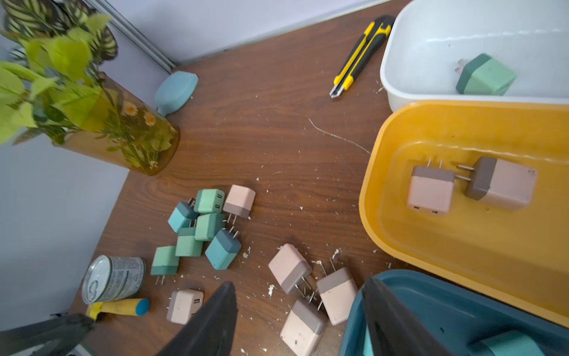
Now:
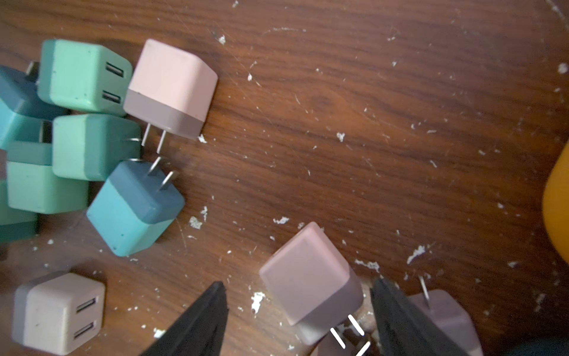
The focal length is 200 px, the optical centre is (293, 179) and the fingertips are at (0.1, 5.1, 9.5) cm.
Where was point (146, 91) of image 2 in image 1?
[231, 202]
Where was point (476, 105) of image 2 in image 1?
[348, 188]
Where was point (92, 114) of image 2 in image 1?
[211, 213]
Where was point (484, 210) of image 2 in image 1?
[359, 228]
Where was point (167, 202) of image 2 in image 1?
[235, 243]
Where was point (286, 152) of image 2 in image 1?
[281, 218]
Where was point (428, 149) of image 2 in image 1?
[333, 207]
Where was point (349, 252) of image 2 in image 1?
[308, 257]
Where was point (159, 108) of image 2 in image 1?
[235, 207]
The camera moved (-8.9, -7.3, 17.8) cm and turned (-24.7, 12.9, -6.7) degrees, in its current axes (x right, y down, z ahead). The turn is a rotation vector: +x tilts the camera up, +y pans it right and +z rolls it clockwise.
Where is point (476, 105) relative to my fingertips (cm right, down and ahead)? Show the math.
Same point in image 1: (348, 188)
Lens distortion: small
With the camera's turn undone = (348, 188) rotated by (24.7, -12.9, 6.7) degrees = (307, 103)
Shift in x = 307 - 476 = -169 px
Pixels from centre = 307 - 293 = 14 px
Depth = (focal length · move right - pixels from centre · move ahead) / shift = (200 · (-8.9) - 14 · 17.8) / (-169) = (-1780 - 249.2) / (-169) = -2029.2 / (-169) = 12.0 cm
Right of the camera ≈ 11.0 cm
Down from the camera ≈ -4.1 cm
From the fingertips = (right, down, depth) - fingertips = (11.0, -4.1, 12.0) - (0.1, 5.1, 9.5) = (10.9, -9.2, 2.5) cm
Would closing now pinch that exact spot? no
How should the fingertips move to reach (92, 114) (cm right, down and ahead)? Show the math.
Same point in image 1: (211, 213)
Lens distortion: small
With the camera's turn undone = (211, 213) rotated by (24.7, -12.9, 6.7) degrees = (149, 109)
Shift in x = 149 - 92 = 57 px
Pixels from centre = 149 - 293 = -144 px
Depth = (focal length · move right - pixels from centre · move ahead) / shift = (200 · (-8.9) - (-144) · 17.8) / 57 = (-1780 - (-2563.2)) / 57 = 783.2 / 57 = 13.7 cm
Right of the camera ≈ -13.8 cm
Down from the camera ≈ -4.1 cm
From the fingertips = (right, down, depth) - fingertips = (-13.8, -4.1, 13.7) - (0.1, 5.1, 9.5) = (-13.9, -9.2, 4.2) cm
Would closing now pinch that exact spot? no
